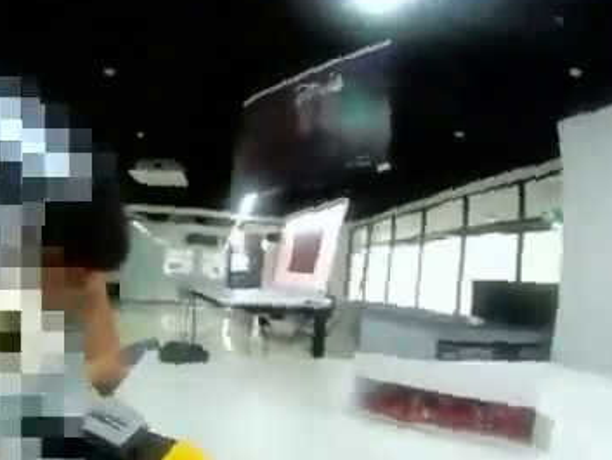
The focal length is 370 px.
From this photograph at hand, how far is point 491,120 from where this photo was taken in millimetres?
2870

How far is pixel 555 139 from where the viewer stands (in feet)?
9.271

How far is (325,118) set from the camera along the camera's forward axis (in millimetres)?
902

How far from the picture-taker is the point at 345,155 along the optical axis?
836mm

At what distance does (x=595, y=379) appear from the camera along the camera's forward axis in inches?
26.95

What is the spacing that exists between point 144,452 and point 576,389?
0.851 m

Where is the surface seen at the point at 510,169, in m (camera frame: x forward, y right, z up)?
(3.620, 2.225, 0.788)

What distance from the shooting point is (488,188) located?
12.891ft

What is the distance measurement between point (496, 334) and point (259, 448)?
2.511m

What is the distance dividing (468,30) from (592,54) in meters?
0.870

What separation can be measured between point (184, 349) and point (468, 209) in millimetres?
4210

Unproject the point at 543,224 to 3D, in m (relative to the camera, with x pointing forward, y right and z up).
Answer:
(3.126, 2.338, 0.171)

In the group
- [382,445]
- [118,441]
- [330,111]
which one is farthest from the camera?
[330,111]

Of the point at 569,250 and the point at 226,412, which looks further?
the point at 569,250

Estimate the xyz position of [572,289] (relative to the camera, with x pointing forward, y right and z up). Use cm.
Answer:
(218.6, 197.7, -33.4)

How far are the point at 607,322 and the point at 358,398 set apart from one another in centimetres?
248.0

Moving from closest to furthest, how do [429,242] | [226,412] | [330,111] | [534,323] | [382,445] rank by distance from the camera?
1. [382,445]
2. [226,412]
3. [330,111]
4. [534,323]
5. [429,242]

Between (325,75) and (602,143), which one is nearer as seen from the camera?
(325,75)

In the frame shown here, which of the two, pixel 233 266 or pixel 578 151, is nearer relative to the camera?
pixel 578 151

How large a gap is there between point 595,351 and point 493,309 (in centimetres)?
138.3

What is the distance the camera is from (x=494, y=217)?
148.62 inches

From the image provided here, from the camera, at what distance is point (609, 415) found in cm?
40.2

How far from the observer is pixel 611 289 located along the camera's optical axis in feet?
6.180
